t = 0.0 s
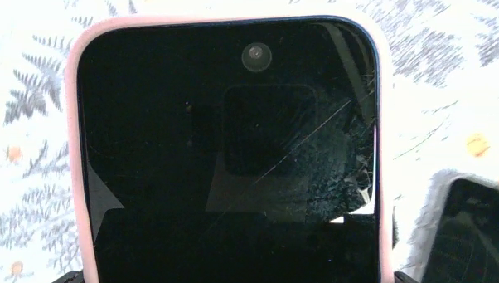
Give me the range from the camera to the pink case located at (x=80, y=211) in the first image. roughly 8.2 centimeters
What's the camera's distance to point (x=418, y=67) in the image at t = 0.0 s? roughly 29.2 centimeters
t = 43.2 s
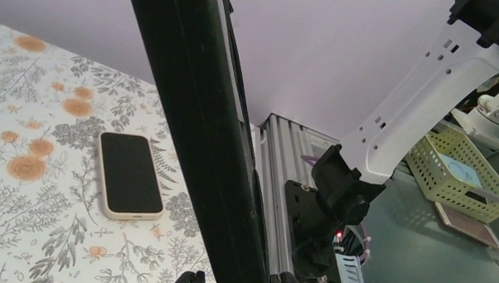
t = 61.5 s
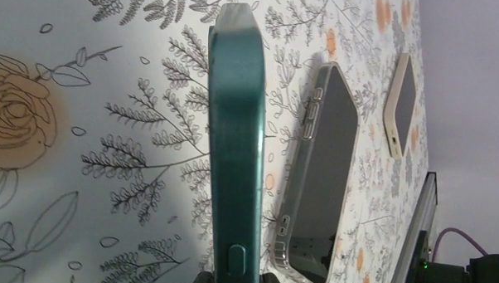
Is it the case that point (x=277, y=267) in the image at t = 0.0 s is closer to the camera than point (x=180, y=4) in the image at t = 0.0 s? yes
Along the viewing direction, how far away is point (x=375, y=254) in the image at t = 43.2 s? roughly 59.8 centimeters
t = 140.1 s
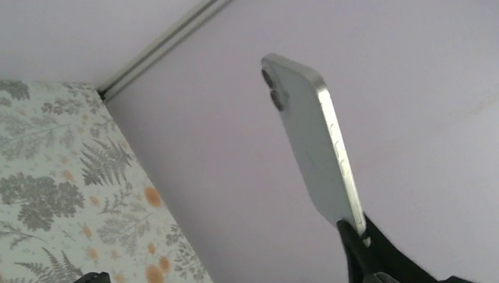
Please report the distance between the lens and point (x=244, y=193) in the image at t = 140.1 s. roughly 75.6 centimeters
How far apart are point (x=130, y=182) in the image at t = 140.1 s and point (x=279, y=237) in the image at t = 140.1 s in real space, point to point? roughly 32.6 centimeters
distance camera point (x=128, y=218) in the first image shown roughly 8.3 centimeters
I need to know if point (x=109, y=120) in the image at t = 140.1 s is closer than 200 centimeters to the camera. yes
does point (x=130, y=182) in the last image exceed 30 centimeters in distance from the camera yes
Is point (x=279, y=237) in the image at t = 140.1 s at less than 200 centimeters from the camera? yes
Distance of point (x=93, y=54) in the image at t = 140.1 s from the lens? roughly 64.4 centimeters
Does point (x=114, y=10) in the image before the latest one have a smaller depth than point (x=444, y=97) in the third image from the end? yes
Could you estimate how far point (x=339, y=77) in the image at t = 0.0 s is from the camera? roughly 8.2 centimeters
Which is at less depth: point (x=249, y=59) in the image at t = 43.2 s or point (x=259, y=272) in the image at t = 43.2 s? point (x=259, y=272) in the image at t = 43.2 s
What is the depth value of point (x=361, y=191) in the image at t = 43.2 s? roughly 45.9 centimeters
